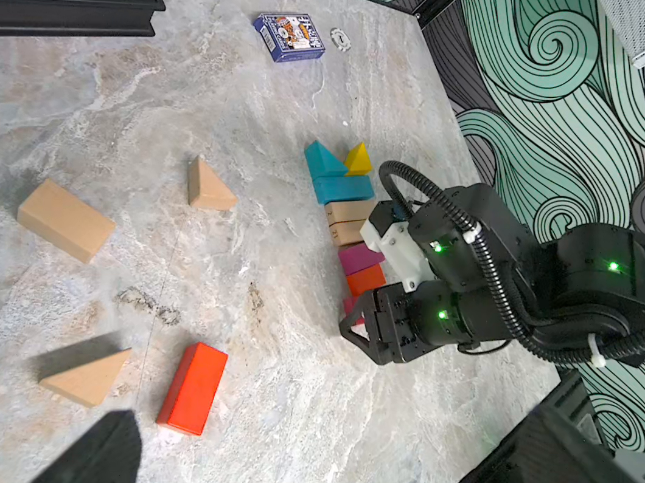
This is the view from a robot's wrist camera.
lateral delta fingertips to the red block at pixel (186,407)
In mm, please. 107 millimetres left.
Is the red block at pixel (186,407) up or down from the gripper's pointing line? Down.
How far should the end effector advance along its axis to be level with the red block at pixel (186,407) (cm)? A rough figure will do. 15 centimetres.
